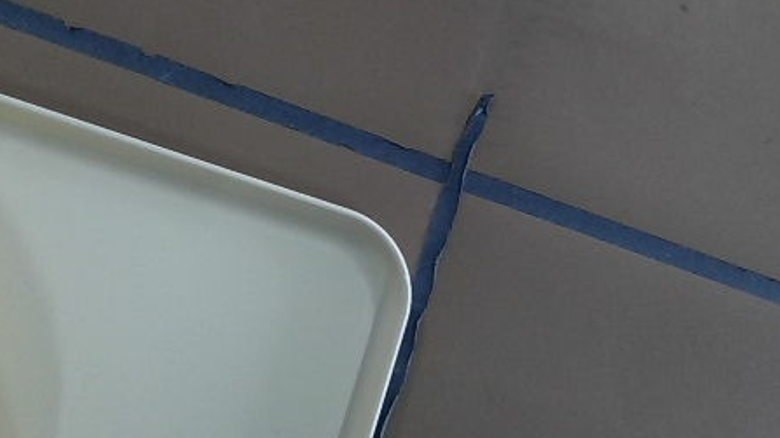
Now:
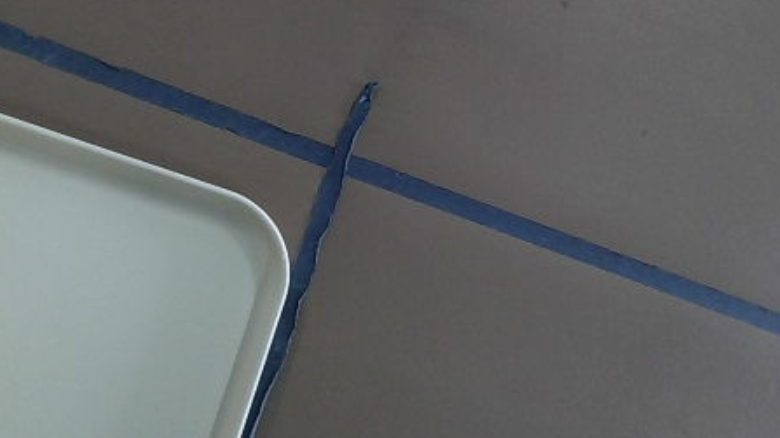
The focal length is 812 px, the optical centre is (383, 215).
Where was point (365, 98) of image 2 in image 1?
[481, 111]
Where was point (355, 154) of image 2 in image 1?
[471, 169]
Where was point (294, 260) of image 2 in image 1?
[413, 280]
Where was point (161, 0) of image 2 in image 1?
[274, 14]
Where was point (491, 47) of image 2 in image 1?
[608, 56]
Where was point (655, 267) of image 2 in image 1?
out of view
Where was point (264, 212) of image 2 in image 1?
[385, 231]
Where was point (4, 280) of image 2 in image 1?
[125, 302]
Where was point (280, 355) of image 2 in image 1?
[400, 377]
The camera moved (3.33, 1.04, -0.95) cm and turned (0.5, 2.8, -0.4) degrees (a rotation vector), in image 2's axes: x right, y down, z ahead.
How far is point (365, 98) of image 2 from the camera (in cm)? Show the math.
In image 1: (481, 111)
Lens distortion: small
Without the rotation = (481, 111) rotated by (-0.5, -2.8, 0.4) degrees = (442, 119)
Parallax in x = 442 - 365 = 77 px
Pixels from centre = 442 - 383 = 59 px
Depth = (focal length * move right - pixels from centre * move ahead) / parallax = (812 * 3.33 - 59 * (-0.95)) / 77 = (2703.96 - (-56.05)) / 77 = 2760.01 / 77 = 35.8 cm
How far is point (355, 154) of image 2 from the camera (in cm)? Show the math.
In image 1: (471, 169)
Lens distortion: small
Without the rotation = (471, 169) rotated by (-0.5, -2.8, 0.4) degrees = (431, 177)
Parallax in x = 431 - 355 = 76 px
Pixels from centre = 431 - 383 = 48 px
Depth = (focal length * move right - pixels from centre * move ahead) / parallax = (812 * 3.33 - 48 * (-0.95)) / 76 = (2703.96 - (-45.6)) / 76 = 2749.56 / 76 = 36.2 cm
